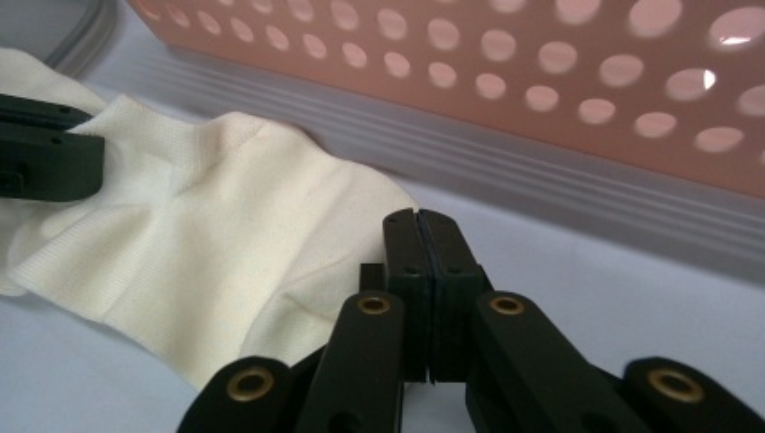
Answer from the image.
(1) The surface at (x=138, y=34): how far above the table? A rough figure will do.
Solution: 0 centimetres.
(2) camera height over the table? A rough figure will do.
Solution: 12 centimetres.
